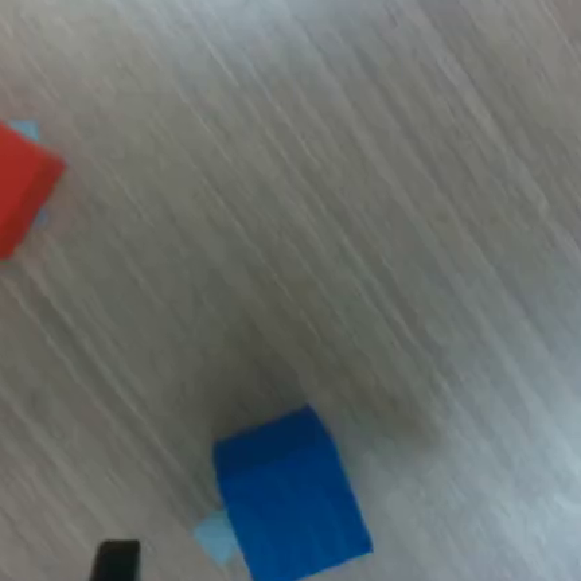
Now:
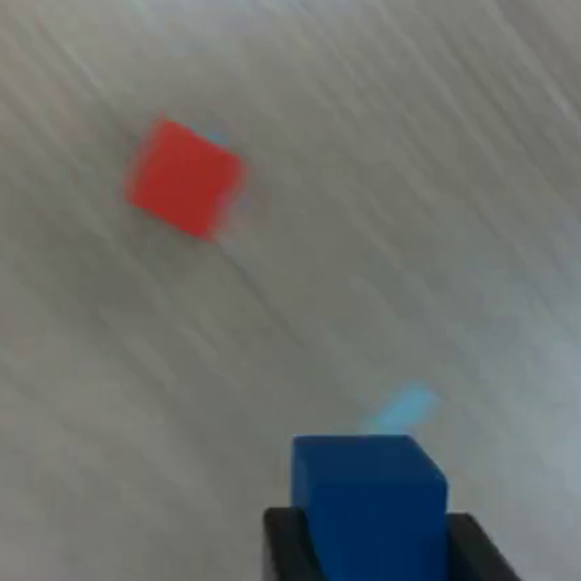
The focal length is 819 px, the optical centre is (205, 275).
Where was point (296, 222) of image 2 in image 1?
[129, 248]
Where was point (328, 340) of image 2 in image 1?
[166, 412]
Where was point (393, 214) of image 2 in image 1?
[257, 246]
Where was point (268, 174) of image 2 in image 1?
[93, 180]
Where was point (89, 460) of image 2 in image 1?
out of view
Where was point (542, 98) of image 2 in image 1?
[452, 107]
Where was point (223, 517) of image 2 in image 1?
out of view
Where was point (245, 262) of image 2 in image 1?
[57, 299]
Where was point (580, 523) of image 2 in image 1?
out of view
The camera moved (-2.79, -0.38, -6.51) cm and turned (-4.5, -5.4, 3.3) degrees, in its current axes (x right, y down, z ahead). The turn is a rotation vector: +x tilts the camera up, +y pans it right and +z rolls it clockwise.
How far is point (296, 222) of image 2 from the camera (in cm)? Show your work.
Match in image 1: (129, 248)
Lens distortion: small
Corrected for the turn = (129, 248) rotated by (4.5, 5.4, -3.3) degrees = (203, 186)
Shift in x = 203 - 296 = -93 px
Pixels from centre = 203 - 205 = -2 px
Depth = (focal length * move right - pixels from centre * move ahead) / shift = (819 * (-2.79) - (-2) * (-6.51)) / (-93) = (-2285.01 - 13.02) / (-93) = -2298.03 / (-93) = 24.7 cm
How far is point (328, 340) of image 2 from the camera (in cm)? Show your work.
Match in image 1: (166, 412)
Lens distortion: small
Corrected for the turn = (166, 412) rotated by (4.5, 5.4, -3.3) degrees = (249, 346)
Shift in x = 249 - 328 = -79 px
Pixels from centre = 249 - 205 = 44 px
Depth = (focal length * move right - pixels from centre * move ahead) / shift = (819 * (-2.79) - 44 * (-6.51)) / (-79) = (-2285.01 - (-286.44)) / (-79) = -1998.57 / (-79) = 25.3 cm
